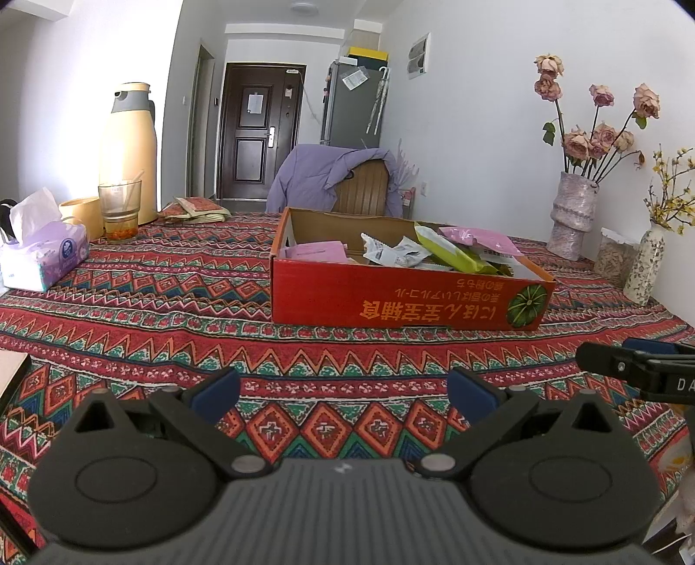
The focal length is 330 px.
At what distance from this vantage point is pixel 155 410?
74 millimetres

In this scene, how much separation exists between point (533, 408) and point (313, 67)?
5072 mm

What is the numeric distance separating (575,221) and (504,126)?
718mm

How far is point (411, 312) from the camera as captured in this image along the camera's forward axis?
0.33m

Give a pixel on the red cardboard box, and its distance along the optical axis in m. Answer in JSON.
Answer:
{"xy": [404, 300], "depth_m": 0.316}

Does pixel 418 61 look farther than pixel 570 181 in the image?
Yes

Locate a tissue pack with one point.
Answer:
(44, 256)

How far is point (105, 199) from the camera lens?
1.401ft

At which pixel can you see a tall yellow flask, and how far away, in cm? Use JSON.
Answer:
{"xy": [128, 147], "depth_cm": 50.1}

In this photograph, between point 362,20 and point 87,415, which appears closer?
point 87,415

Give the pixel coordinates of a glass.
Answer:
[119, 208]

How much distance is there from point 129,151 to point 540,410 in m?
0.72

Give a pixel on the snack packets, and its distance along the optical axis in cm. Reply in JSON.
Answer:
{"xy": [438, 250], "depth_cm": 38.1}

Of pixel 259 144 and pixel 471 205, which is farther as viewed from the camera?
pixel 259 144

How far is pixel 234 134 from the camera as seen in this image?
418.8cm

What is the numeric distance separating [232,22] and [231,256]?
4.70 metres

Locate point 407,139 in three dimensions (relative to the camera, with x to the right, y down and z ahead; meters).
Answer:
(0.486, -1.161, 2.286)

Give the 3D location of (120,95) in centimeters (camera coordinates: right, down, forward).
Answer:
(-44.9, -39.1, 44.7)

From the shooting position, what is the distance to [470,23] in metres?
1.27

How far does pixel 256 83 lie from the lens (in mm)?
3914

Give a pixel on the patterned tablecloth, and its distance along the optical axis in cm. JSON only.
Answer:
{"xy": [143, 313], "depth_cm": 29.4}

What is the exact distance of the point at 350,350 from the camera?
11.46 inches

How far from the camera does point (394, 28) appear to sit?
7.987ft
